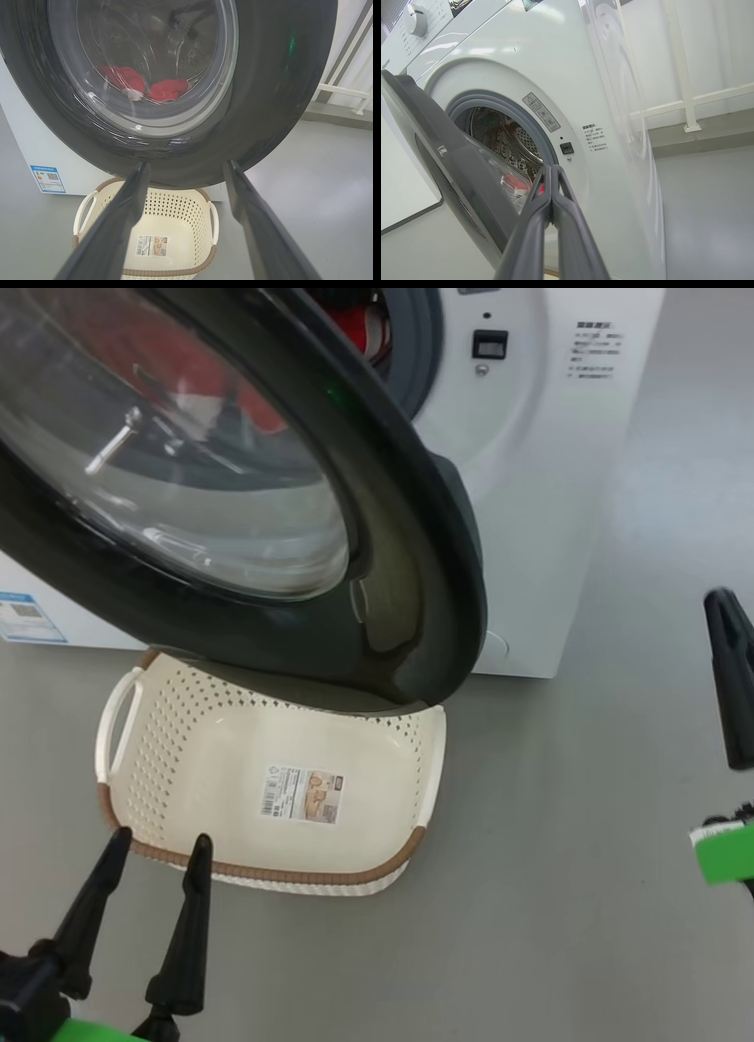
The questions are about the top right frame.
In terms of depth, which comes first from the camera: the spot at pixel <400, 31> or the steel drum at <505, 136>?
spot at pixel <400, 31>
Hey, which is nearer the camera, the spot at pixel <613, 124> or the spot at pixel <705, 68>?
spot at pixel <613, 124>
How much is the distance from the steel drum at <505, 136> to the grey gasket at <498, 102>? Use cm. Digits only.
38.0
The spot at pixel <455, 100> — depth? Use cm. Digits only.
40.0
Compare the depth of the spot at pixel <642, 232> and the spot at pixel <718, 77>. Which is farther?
spot at pixel <718, 77>
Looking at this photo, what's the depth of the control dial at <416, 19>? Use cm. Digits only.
26.8
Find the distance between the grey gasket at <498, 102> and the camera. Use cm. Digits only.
36.9
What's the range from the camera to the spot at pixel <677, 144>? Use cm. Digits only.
103.0
